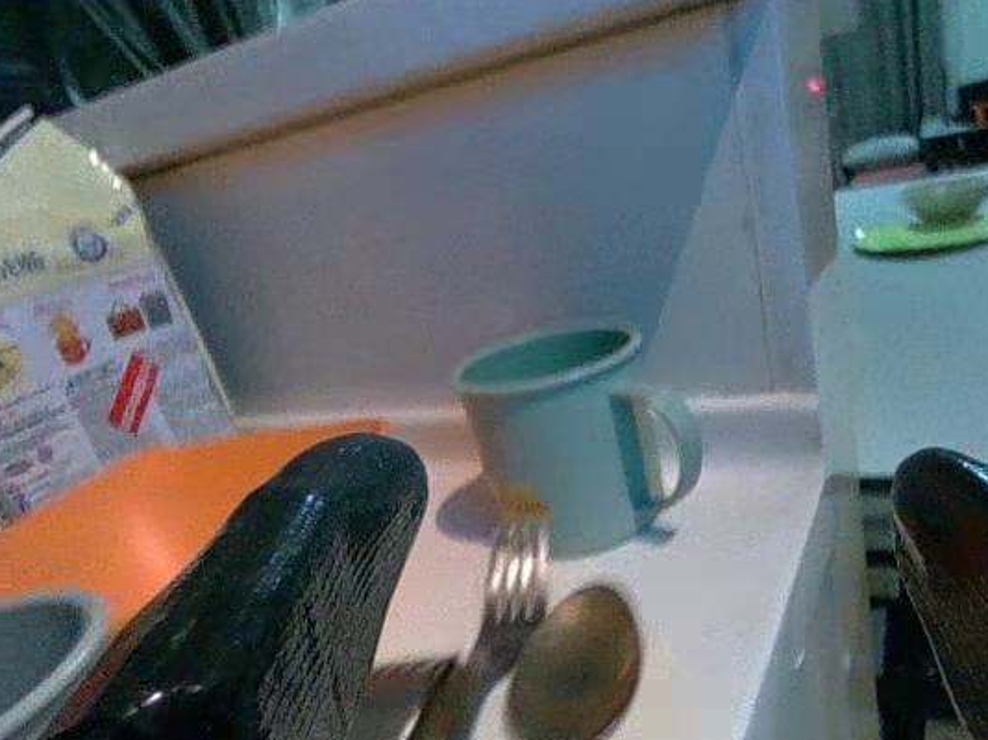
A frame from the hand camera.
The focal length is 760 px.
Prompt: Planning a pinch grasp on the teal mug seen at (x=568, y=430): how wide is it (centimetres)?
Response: Approximately 7.1 cm.

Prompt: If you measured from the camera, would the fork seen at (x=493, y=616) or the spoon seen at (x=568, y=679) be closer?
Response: The spoon is in front.

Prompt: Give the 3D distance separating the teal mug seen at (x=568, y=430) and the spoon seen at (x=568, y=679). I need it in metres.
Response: approx 0.094 m

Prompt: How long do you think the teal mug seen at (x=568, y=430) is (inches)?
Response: Looks like 4.2 in.

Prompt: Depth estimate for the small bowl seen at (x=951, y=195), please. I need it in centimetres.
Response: About 108.0 cm.

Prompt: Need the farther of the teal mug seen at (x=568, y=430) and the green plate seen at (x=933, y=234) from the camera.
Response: I'd go with the green plate.

